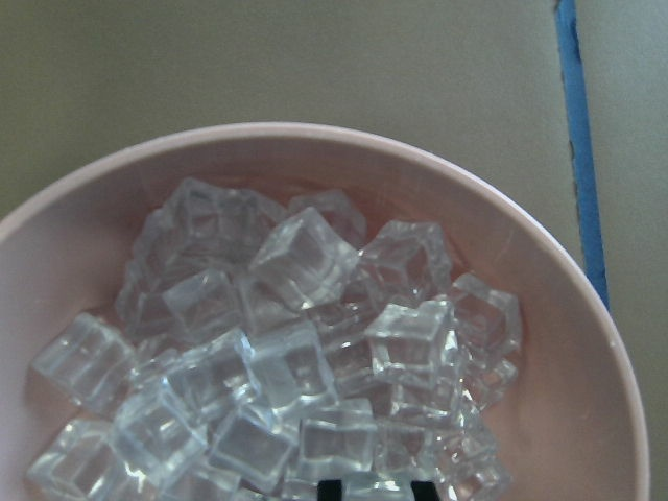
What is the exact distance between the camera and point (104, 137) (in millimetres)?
207

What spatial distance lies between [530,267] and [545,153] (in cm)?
10.7

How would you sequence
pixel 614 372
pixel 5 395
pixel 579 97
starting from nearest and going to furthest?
pixel 614 372 < pixel 5 395 < pixel 579 97

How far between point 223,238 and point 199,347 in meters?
0.038

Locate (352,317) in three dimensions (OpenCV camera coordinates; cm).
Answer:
(0.6, 2.3, 15.9)

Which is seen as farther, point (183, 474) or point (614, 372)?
point (183, 474)

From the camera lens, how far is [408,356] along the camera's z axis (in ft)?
0.522

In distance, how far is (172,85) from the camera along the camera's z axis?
0.679 ft

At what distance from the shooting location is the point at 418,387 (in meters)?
0.162

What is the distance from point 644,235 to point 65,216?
0.242 metres

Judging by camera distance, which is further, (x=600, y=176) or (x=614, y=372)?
(x=600, y=176)

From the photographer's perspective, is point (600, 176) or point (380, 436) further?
point (600, 176)

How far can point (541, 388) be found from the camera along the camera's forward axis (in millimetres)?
166

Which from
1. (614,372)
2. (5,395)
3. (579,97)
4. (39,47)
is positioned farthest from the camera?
(579,97)

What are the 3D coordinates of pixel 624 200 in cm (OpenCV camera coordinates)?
(13.7, -2.3, 22.8)

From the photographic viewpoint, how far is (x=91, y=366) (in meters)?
0.168

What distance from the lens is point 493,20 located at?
0.215 metres

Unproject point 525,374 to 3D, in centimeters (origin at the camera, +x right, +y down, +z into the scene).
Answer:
(6.8, 4.5, 17.3)

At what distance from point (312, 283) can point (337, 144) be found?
0.052 m

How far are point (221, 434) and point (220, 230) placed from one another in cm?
6.5

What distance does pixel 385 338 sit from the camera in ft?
0.520

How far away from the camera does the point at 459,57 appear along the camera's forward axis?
8.49 inches

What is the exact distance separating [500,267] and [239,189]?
86 mm
